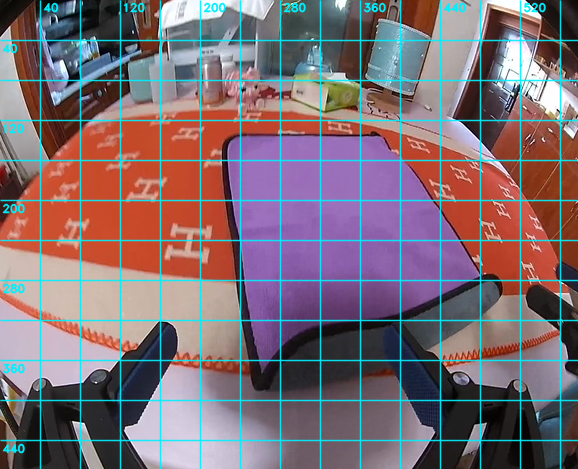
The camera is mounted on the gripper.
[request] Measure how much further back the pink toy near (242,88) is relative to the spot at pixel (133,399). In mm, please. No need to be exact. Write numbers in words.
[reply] Three hundred forty-six millimetres
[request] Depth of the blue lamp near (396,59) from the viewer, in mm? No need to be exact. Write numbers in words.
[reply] Four hundred thirty-four millimetres
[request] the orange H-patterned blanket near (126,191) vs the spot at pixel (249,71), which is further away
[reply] The spot at pixel (249,71)
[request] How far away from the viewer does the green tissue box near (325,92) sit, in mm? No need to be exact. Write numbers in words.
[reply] Four hundred thirty-four millimetres
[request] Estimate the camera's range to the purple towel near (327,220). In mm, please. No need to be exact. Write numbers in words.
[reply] Two hundred sixty-four millimetres
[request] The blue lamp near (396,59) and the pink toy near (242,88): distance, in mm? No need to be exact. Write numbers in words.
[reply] Three hundred sixty-three millimetres
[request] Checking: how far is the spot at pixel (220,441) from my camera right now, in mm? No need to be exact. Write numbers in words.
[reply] One hundred twenty-seven millimetres
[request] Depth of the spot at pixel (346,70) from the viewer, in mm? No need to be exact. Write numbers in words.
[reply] Six hundred eighty-nine millimetres
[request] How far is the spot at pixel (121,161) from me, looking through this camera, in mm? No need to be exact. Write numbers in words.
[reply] Three hundred seventeen millimetres
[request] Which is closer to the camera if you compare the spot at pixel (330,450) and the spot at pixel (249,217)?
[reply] The spot at pixel (330,450)
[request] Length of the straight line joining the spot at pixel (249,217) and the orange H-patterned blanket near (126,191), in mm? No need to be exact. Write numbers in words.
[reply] One hundred seventy-eight millimetres
